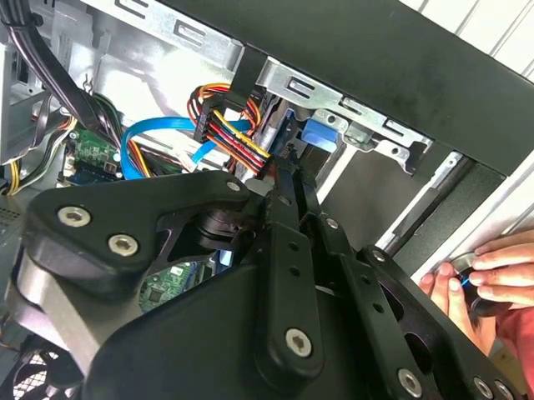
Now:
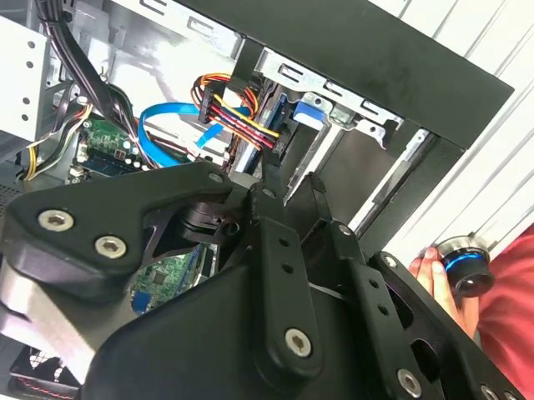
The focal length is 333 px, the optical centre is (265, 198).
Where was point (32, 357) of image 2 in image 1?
[16, 386]
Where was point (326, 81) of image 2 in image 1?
[342, 97]
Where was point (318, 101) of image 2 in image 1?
[331, 119]
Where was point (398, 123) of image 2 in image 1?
[426, 145]
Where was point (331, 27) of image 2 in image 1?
[350, 32]
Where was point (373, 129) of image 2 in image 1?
[395, 151]
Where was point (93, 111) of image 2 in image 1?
[79, 121]
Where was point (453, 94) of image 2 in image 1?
[495, 112]
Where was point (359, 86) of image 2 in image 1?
[381, 103]
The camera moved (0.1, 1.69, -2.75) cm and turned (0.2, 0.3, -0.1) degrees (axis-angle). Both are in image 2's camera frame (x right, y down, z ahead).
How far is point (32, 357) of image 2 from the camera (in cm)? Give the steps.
Match in image 1: (16, 386)
Lens distortion: small
Without the rotation = (16, 386) rotated by (-0.2, -0.3, 0.1) degrees = (12, 388)
Disparity in y = 388 − 357 = 31 px
Pixels from centre = 388 − 198 = 190 px
Depth = (focal length × move down − pixels from centre × move ahead) ÷ disparity = (333 × 1.69 − 190 × (-2.75)) ÷ 31 = (562.77 − (-522.5)) ÷ 31 = 1085.27 ÷ 31 = 35.0 cm
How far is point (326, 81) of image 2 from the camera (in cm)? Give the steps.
Match in image 1: (342, 97)
Lens distortion: small
Without the rotation = (342, 97) rotated by (-0.2, -0.3, 0.1) degrees = (340, 99)
Disparity in y = 99 − 81 = 18 px
Pixels from centre = 99 − 198 = -99 px
Depth = (focal length × move down − pixels from centre × move ahead) ÷ disparity = (333 × 1.69 − (-99) × (-2.75)) ÷ 18 = (562.77 − 272.25) ÷ 18 = 290.52 ÷ 18 = 16.1 cm
